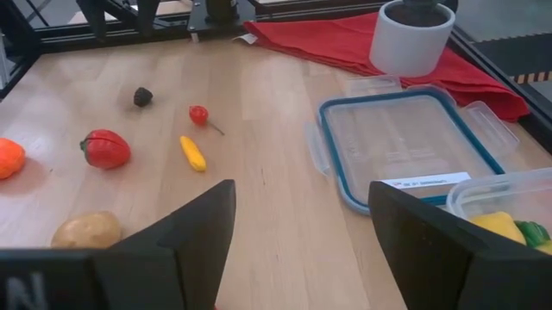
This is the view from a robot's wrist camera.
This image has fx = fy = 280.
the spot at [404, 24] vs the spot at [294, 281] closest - the spot at [294, 281]
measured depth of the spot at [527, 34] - 80.5 inches
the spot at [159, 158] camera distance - 13.4 inches
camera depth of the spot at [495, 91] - 13.2 inches
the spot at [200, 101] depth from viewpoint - 16.0 inches
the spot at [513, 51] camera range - 74.6 inches
